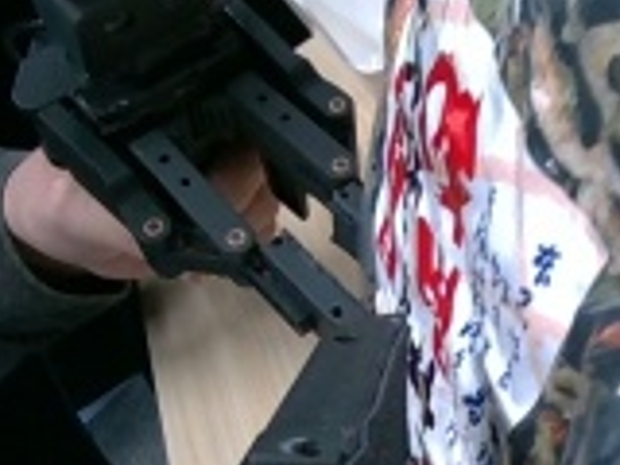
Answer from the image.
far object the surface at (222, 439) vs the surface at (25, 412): surface at (25, 412)
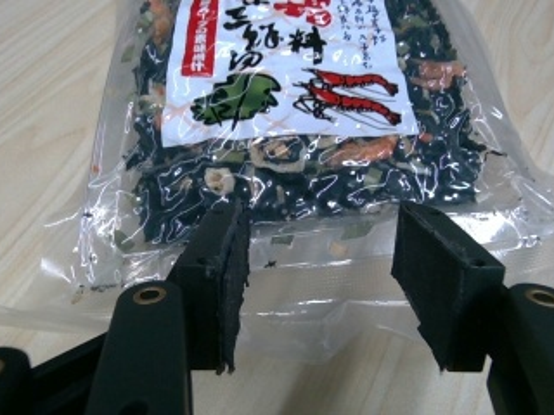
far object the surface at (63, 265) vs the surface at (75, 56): surface at (75, 56)
